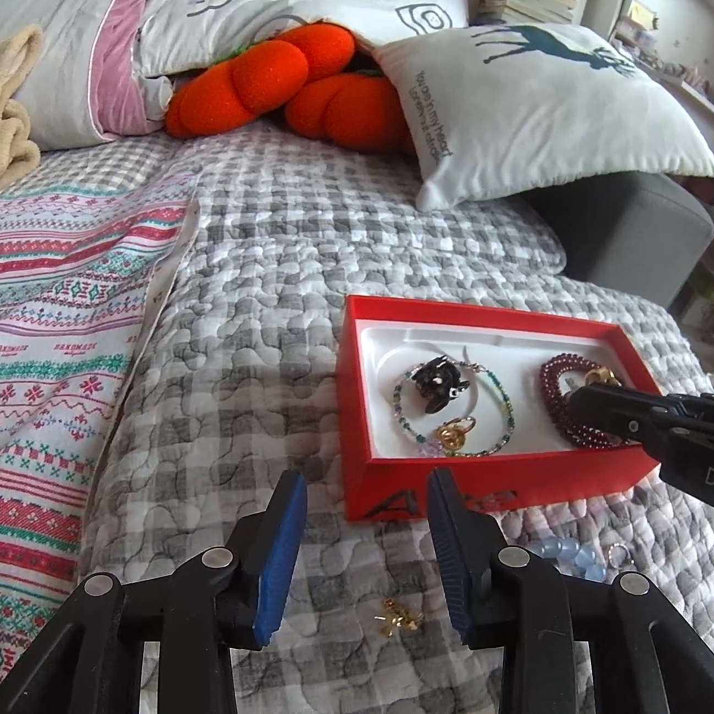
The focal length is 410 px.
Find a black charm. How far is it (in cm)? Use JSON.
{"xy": [438, 380], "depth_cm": 18.3}
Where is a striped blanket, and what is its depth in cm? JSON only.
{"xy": [41, 283], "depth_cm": 29.7}
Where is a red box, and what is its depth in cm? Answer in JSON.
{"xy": [383, 489], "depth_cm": 15.4}
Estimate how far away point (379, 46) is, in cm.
52.3
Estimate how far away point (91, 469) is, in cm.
20.8
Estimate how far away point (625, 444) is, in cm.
17.4
